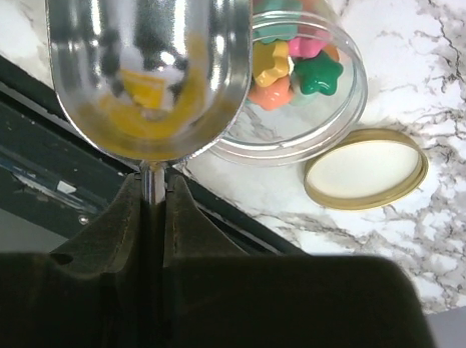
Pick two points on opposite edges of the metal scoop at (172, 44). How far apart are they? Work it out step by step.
Physical size ≈ 6.2 cm
Edge pixels: (50, 45), (249, 44)
Size in pixels = sqrt((249 - 50)^2 + (45 - 44)^2) = 199 px
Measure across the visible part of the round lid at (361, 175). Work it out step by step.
Physical size ≈ 8.7 cm
Edge pixels: (320, 203), (412, 141)
Size in pixels = sqrt((412 - 320)^2 + (203 - 141)^2) = 111 px
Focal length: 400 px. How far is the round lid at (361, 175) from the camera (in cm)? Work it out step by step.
Depth = focal length * physical size / size in pixels = 400 * 8.7 / 111 = 31.4 cm
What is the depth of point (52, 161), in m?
0.32
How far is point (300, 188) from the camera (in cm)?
32.3
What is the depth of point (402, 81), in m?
0.24
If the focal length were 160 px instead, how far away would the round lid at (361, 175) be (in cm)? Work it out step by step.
Depth = focal length * physical size / size in pixels = 160 * 8.7 / 111 = 12.5 cm
